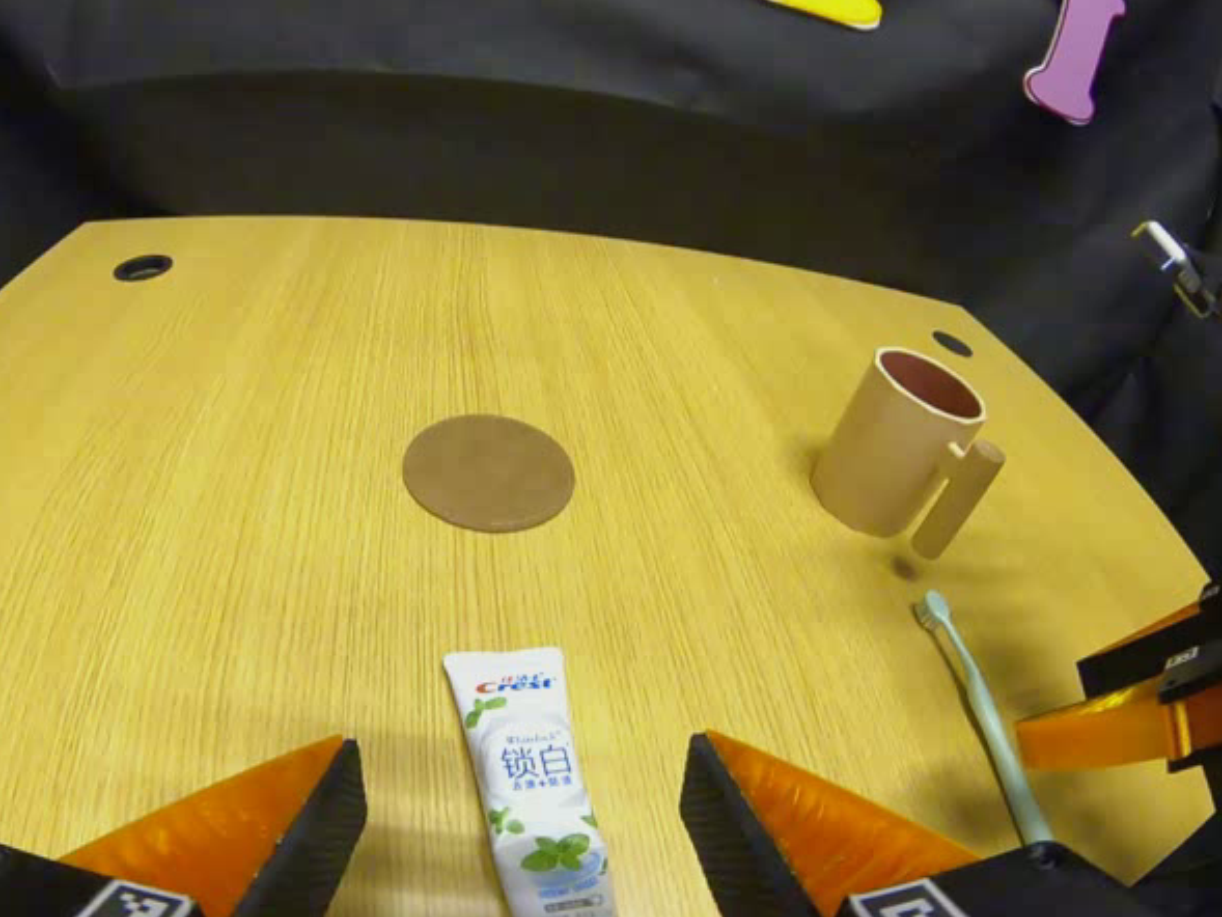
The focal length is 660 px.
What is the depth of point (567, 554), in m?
0.31
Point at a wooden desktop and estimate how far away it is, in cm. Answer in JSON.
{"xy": [146, 517], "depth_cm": 28.0}
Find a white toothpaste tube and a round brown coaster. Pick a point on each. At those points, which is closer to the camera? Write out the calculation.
White toothpaste tube: pixel (538, 816), depth ≈ 19.3 cm
Round brown coaster: pixel (490, 474), depth ≈ 34.1 cm
Comparison: 19.3 < 34.1
Closer to the camera: white toothpaste tube
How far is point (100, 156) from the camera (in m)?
0.45
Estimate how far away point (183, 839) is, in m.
0.09
